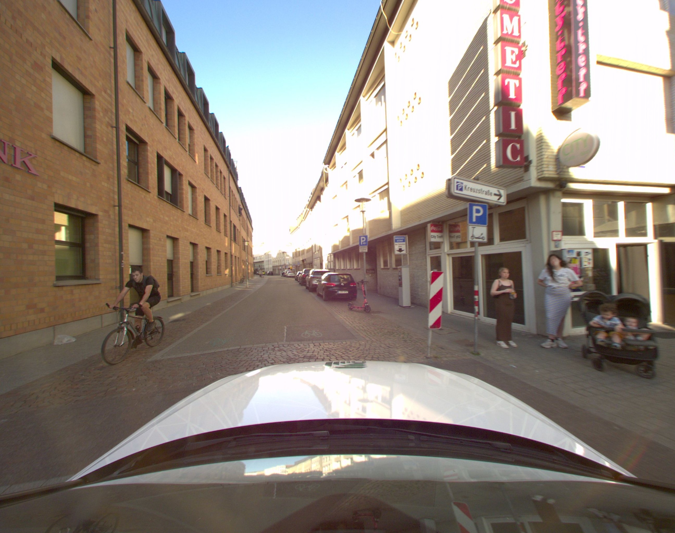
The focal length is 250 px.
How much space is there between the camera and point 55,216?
6408 millimetres

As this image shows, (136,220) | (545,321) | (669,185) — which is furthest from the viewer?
(136,220)

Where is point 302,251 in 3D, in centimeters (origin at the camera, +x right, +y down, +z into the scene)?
(-929, -329, 5975)

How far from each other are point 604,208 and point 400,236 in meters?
6.12

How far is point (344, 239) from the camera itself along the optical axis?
2101 centimetres

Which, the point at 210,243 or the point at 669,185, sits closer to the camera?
the point at 669,185

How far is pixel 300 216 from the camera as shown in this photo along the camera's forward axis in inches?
2557

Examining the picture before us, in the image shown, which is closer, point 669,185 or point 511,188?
point 511,188

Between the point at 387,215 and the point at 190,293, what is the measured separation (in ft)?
41.0

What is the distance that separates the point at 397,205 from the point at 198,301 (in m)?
12.3

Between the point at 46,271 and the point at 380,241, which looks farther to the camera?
the point at 380,241

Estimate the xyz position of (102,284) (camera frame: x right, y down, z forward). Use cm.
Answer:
(-765, 60, 808)

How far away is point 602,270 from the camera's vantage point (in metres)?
5.88

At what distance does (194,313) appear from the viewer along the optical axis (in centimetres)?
1073

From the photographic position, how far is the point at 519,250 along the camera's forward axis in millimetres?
5963

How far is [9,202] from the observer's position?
5.39 m

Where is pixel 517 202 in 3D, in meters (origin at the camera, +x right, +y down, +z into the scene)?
(4.23, -1.49, 6.08)

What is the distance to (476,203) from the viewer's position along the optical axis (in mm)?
4855

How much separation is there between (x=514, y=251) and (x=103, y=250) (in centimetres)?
1198

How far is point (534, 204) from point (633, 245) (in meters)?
3.24

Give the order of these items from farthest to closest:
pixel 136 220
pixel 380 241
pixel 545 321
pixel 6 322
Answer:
pixel 380 241 > pixel 136 220 > pixel 6 322 > pixel 545 321

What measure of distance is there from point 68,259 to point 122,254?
141 cm

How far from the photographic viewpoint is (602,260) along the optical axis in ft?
19.2
